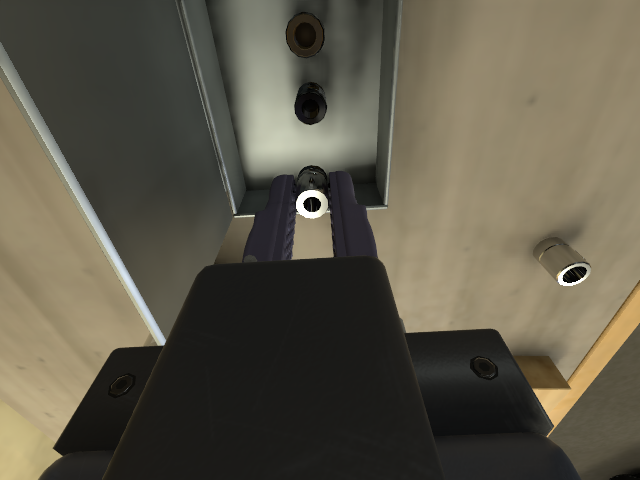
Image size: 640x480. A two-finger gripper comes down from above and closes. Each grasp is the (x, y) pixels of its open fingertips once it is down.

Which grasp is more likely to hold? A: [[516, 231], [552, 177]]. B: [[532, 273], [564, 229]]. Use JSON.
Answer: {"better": "B", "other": "misses"}

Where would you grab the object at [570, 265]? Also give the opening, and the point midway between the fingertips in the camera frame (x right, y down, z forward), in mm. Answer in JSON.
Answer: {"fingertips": [[526, 270], [581, 234]], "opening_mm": 48, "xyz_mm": [194, 11, 259]}

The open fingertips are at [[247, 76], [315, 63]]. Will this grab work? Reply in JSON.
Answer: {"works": false, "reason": "finger_hits_object"}

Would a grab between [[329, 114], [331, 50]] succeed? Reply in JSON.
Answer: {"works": false, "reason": "finger_hits_object"}

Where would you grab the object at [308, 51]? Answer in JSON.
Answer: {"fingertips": [[269, 38], [343, 33]]}

